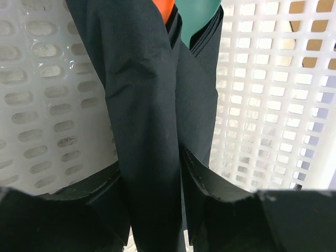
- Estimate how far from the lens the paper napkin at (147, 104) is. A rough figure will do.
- Roughly 8 centimeters from the viewpoint.
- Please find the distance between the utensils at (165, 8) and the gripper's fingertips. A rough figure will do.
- I estimate 9 centimeters.
